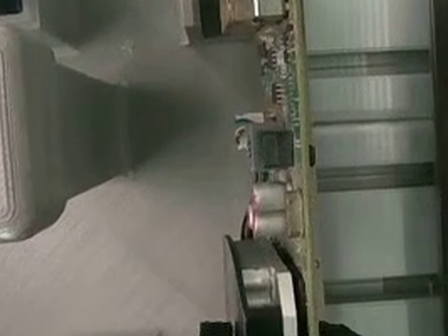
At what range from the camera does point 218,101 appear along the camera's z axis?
0.227 m

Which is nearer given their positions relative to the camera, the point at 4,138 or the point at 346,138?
the point at 4,138

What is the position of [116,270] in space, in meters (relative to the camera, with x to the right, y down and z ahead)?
(-0.037, 0.035, 0.231)

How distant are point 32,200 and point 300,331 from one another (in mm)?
71

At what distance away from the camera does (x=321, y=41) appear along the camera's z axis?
9.01 inches

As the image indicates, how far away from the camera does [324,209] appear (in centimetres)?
23.3

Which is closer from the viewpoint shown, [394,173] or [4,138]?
[4,138]

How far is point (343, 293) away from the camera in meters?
0.235

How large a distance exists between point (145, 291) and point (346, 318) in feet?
0.235

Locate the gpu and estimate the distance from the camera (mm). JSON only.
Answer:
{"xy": [281, 157], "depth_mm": 144}

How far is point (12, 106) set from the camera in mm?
85

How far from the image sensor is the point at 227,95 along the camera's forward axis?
227 millimetres

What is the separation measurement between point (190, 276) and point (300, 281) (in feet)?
0.314

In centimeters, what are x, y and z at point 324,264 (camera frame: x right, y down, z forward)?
(3.6, 3.4, 23.5)

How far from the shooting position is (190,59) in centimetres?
22.6

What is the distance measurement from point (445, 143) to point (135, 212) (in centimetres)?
10.7

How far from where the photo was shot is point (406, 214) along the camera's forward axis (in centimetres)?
23.2
